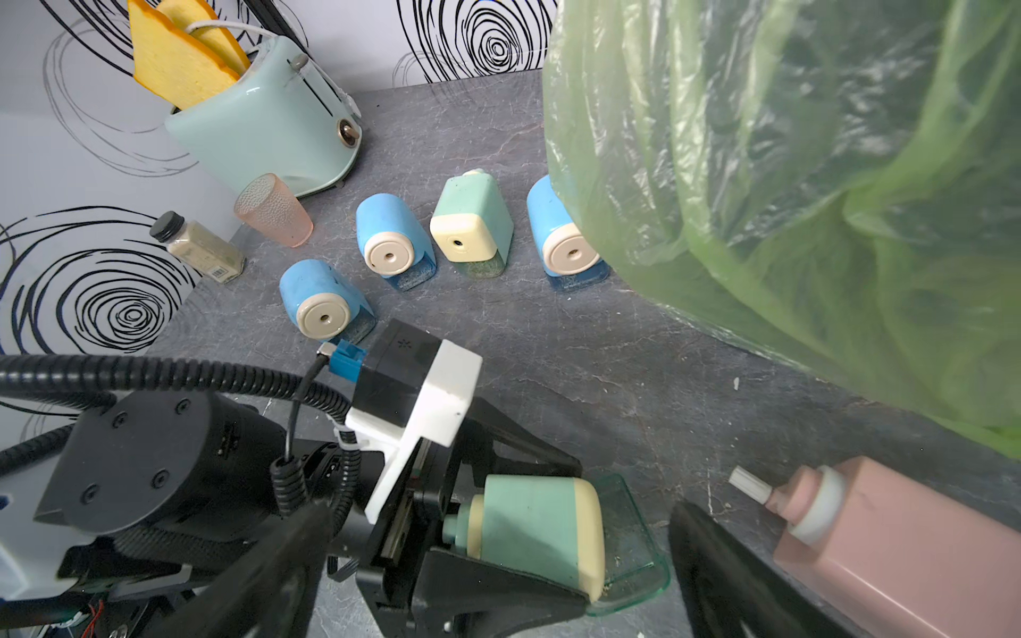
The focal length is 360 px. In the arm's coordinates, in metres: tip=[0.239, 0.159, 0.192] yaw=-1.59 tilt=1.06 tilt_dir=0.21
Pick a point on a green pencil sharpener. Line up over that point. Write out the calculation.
Green pencil sharpener: pixel (530, 523)
Spot straight below the gripper: (573, 535)
Offset right in the picture ≈ -0.020 m
Offset up in the picture ≈ 0.005 m
Picture right, in the arm's axes = (cos(yaw), sin(yaw)) = (cos(-1.59), sin(-1.59)) = (-0.019, -1.000)
Picture up, in the arm's axes = (-sin(yaw), cos(yaw)) = (1.000, -0.019)
Move = offset right × picture right + offset up × picture up = -0.020 × (-0.019, -1.000) + 0.005 × (1.000, -0.019) = (0.005, 0.020) m
New position = tip + move = (0.239, 0.159) + (0.005, 0.020) = (0.244, 0.179) m
Distance to move = √(0.005² + 0.020²) = 0.021 m
Lined up already (within 0.02 m)? 0.021 ≥ 0.02, so no
